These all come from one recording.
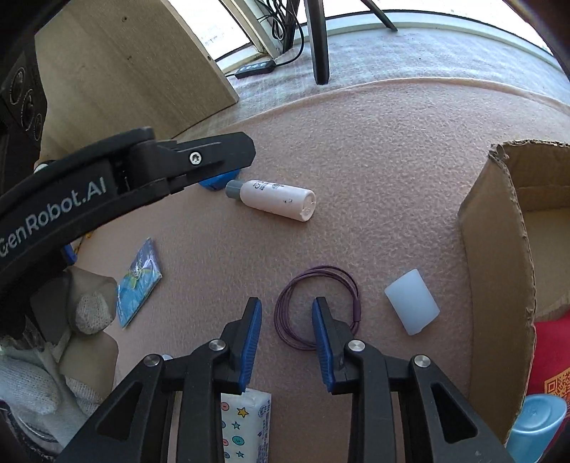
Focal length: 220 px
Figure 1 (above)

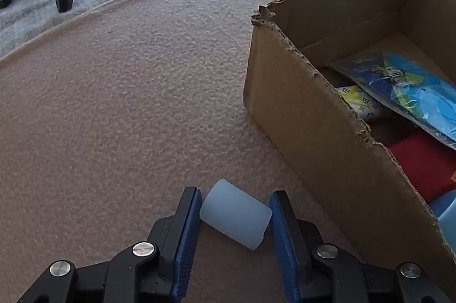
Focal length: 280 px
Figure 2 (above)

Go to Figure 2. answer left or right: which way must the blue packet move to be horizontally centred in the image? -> left
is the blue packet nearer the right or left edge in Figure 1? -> left
